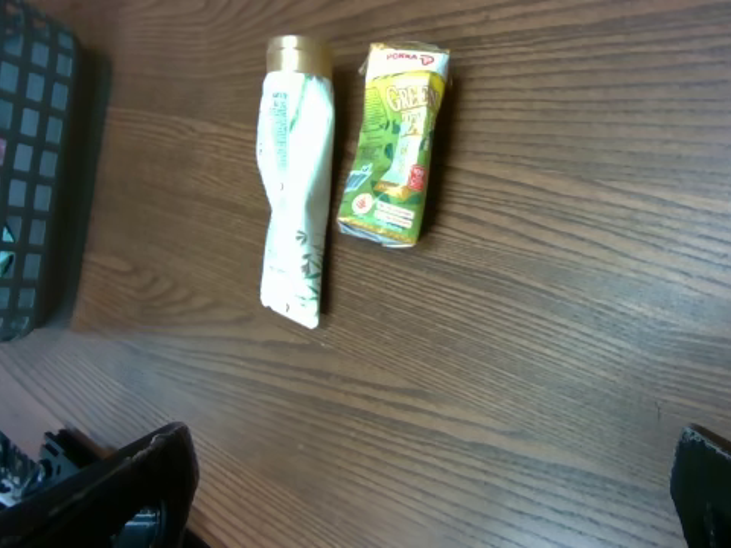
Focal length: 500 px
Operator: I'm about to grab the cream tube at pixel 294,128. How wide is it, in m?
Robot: 0.046
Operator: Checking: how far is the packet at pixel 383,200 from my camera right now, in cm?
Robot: 32.3
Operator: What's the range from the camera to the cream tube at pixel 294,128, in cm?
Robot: 35.7
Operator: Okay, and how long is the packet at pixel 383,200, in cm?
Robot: 13.2
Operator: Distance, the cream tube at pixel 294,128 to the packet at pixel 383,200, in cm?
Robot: 9.4
